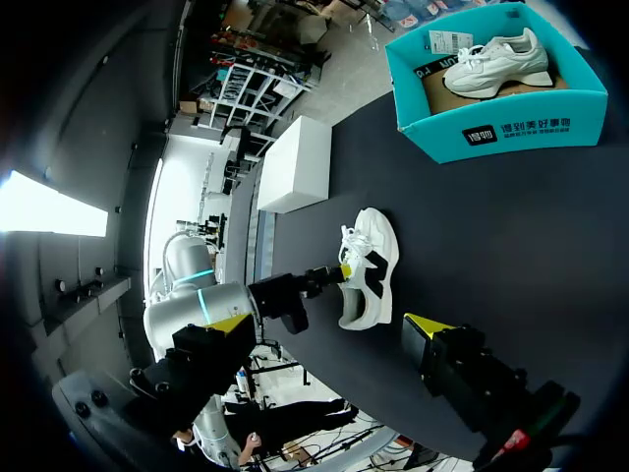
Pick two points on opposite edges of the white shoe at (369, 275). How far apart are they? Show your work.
Real size ≈ 27.0 cm
Edge pixels: (369, 208), (369, 326)
Size in the image = 326 - 208 = 118 px
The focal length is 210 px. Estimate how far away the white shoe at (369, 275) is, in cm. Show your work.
Distance from the camera = focal length * real size / size in the image = 210 * 27.0 / 118 = 48.1 cm
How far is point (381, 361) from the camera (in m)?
0.459
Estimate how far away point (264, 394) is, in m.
3.421
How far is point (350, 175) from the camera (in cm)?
62.3
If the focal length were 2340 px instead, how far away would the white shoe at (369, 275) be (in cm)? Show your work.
Distance from the camera = focal length * real size / size in the image = 2340 * 27.0 / 118 = 535.4 cm
